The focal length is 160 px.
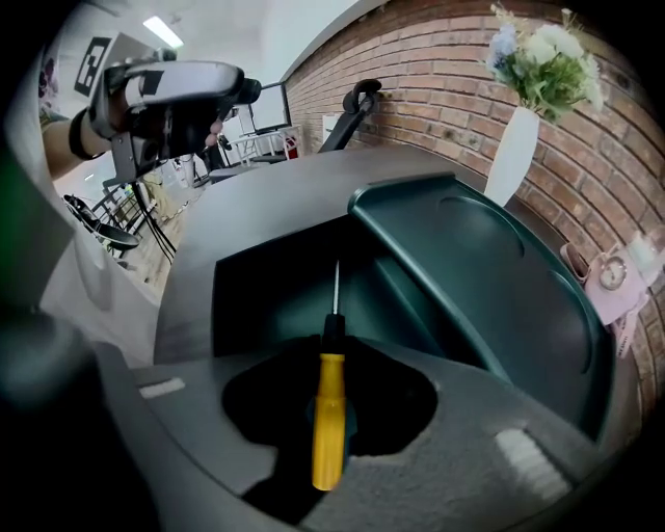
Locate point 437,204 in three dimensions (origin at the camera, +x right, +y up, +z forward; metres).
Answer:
(0.091, 0.047, 0.115)

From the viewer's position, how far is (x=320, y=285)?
15.5 cm

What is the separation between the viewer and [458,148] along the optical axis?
374 mm

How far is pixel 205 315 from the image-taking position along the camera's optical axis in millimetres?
132

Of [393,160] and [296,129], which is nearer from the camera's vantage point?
[393,160]

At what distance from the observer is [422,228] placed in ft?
0.32

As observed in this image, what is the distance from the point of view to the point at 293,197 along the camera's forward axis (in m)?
0.27

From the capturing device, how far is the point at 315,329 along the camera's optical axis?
13.0 cm

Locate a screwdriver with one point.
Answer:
(328, 405)

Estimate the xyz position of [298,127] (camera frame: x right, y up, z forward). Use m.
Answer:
(-0.433, 1.734, 1.685)

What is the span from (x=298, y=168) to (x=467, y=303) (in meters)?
0.43

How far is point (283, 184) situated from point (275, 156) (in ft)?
3.05

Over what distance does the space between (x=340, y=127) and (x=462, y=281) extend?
877 millimetres

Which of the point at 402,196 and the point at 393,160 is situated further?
the point at 393,160

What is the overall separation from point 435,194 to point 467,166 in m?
0.50

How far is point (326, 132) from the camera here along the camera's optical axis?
110.9 cm

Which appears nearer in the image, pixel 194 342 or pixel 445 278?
pixel 445 278

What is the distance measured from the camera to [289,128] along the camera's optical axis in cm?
126.5
